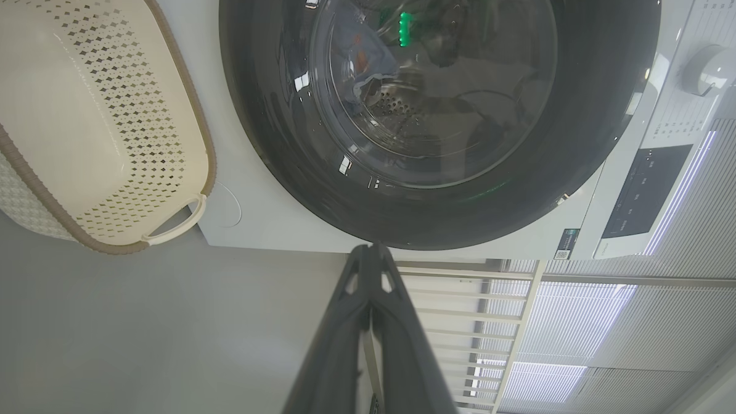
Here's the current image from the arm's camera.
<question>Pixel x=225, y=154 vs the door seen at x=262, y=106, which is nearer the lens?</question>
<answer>The door seen at x=262, y=106.</answer>
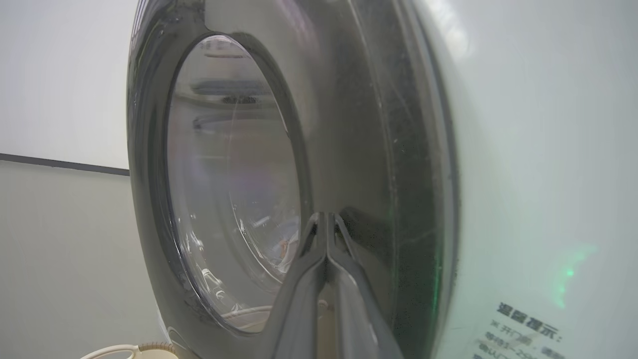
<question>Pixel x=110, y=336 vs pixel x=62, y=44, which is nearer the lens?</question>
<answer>Pixel x=110, y=336.</answer>
